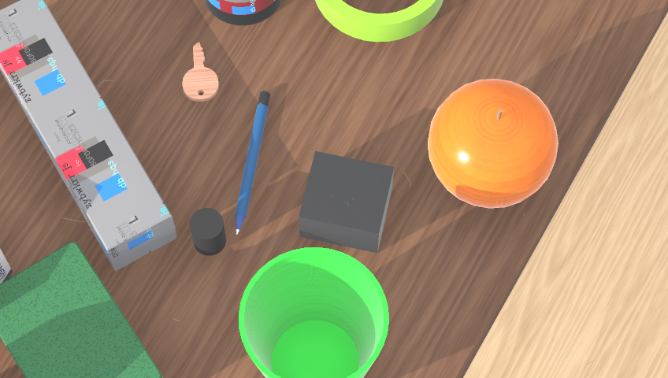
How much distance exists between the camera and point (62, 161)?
1.005 m

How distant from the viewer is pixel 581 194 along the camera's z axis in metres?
2.026

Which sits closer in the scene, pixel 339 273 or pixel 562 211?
pixel 339 273

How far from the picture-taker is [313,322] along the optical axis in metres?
1.001

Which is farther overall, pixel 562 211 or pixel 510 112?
pixel 562 211

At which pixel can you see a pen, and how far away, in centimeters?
[251, 159], 104.1 centimeters

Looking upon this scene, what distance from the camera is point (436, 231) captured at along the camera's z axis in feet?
3.377

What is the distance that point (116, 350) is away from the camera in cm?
95.8

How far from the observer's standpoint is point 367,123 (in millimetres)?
1059

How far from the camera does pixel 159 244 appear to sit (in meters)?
1.019

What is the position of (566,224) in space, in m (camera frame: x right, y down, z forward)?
(0.295, 0.045, 2.009)

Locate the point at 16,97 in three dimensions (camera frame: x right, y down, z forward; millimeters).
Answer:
(-213, -61, 1061)

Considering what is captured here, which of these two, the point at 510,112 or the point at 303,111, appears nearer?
the point at 510,112

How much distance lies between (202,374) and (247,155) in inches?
5.90

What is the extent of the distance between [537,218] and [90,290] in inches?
11.50

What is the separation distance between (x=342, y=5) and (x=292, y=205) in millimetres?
141

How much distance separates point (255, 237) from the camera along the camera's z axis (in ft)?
3.371

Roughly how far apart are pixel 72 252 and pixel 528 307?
106.9 centimetres

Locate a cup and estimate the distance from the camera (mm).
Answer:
(313, 316), 996 mm
